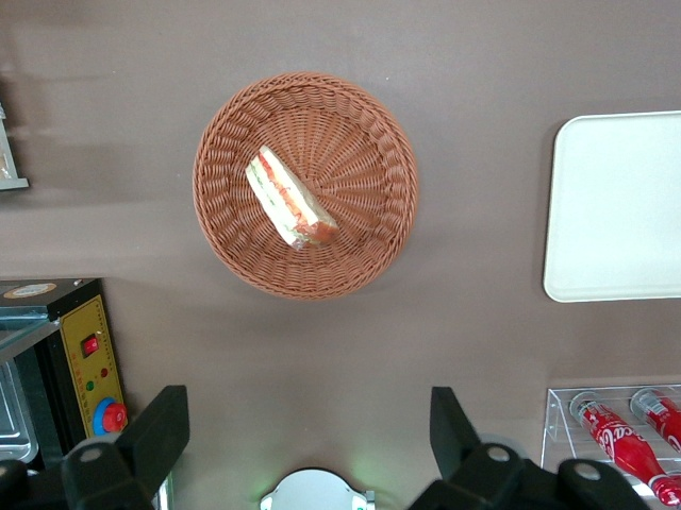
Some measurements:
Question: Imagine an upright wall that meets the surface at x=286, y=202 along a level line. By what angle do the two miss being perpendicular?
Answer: Approx. 43 degrees.

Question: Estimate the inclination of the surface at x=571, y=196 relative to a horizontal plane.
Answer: Approx. 0 degrees.

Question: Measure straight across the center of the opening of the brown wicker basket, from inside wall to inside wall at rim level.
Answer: Approx. 27.4 cm.

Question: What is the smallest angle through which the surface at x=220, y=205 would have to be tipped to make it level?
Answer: Approx. 59 degrees.

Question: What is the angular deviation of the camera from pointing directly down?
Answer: Approx. 15 degrees.

